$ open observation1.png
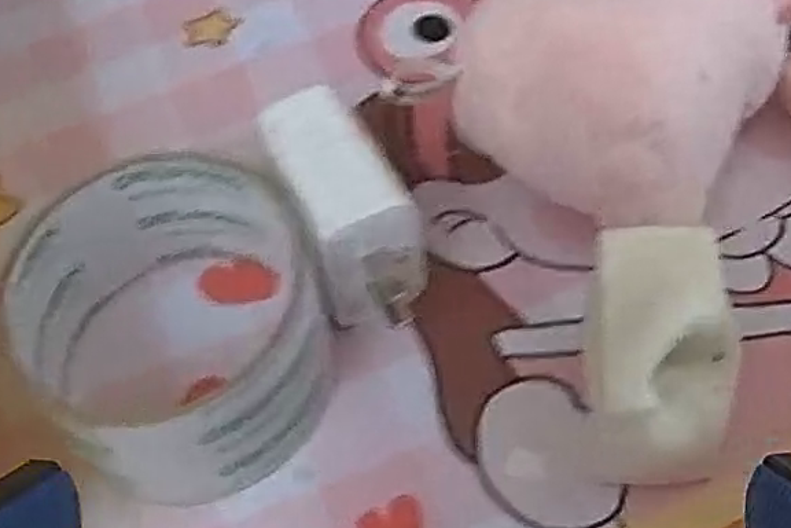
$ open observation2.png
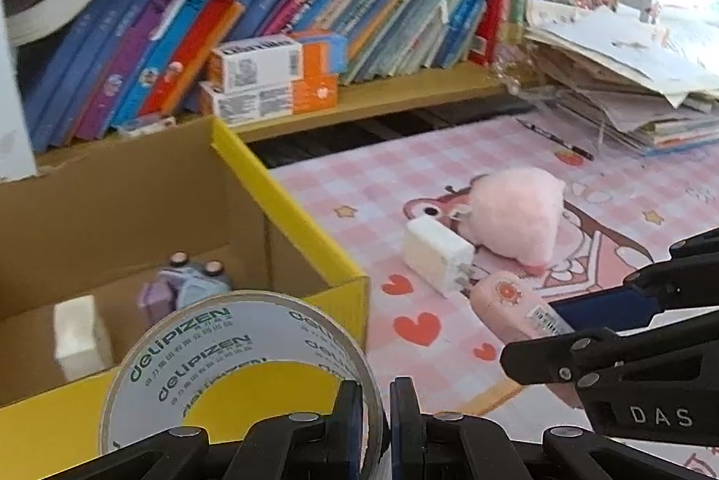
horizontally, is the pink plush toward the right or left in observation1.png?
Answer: right
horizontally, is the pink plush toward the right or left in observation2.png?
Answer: right
